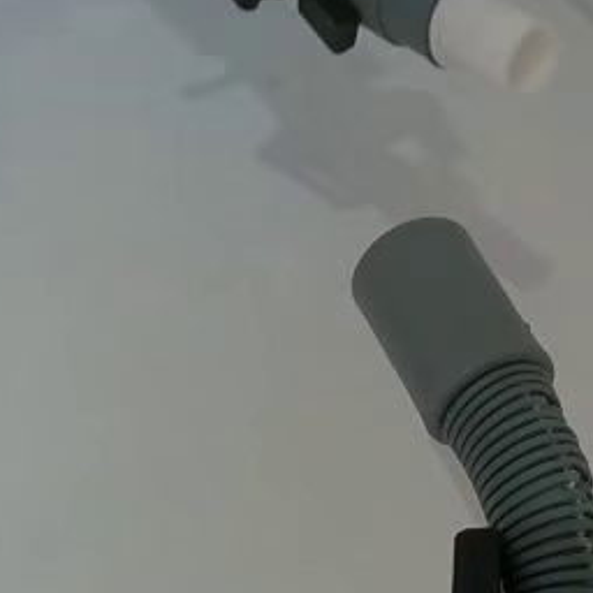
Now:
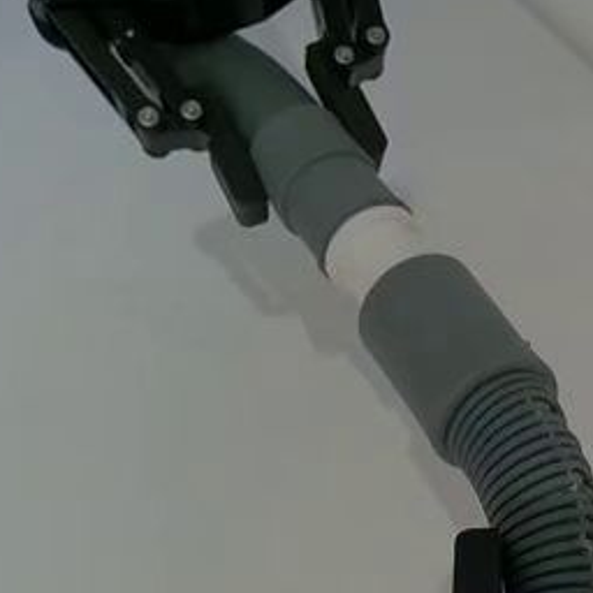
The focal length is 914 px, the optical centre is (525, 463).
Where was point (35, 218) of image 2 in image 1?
[21, 194]
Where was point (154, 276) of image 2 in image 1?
[135, 240]
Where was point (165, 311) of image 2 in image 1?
[147, 271]
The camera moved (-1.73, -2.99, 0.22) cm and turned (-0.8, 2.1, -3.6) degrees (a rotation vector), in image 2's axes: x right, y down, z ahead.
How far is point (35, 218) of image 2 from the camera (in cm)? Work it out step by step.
Same point in image 1: (21, 194)
Lens distortion: too large to triangulate
Estimated depth ≈ 34.2 cm
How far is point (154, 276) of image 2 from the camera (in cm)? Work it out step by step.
Same point in image 1: (135, 240)
Lens distortion: small
Corrected for the turn = (135, 240) rotated by (0.8, -2.1, 3.6) degrees = (109, 197)
Parallax in y = 197 - 276 = -79 px
Pixels from centre = 197 - 463 = -266 px
Depth = (focal length · move down - pixels from centre · move ahead) / parallax = (914 · (-2.99) - (-266) · 0.22) / (-79) = (-2732.86 - (-58.52)) / (-79) = -2674.34 / (-79) = 33.9 cm
